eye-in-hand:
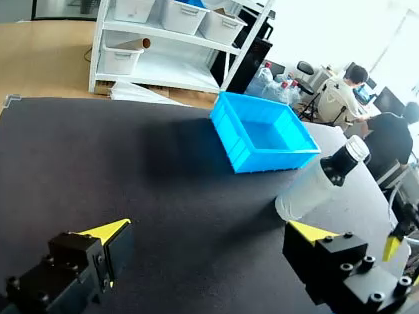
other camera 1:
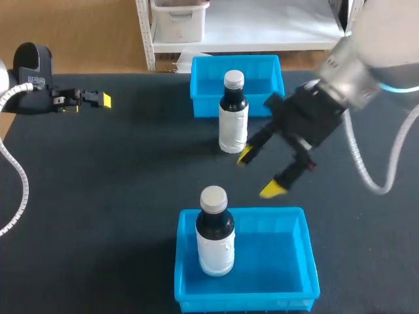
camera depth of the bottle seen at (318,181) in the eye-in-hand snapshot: 0.31 metres
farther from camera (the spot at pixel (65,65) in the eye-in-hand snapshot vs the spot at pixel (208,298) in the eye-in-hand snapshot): the spot at pixel (65,65) in the eye-in-hand snapshot
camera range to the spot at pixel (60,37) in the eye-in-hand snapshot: 1.66 metres
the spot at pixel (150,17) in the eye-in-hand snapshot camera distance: 1.24 metres
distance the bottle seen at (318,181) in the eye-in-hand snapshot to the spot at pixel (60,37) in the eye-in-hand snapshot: 2.70 metres
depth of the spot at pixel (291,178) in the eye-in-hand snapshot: 0.47 metres
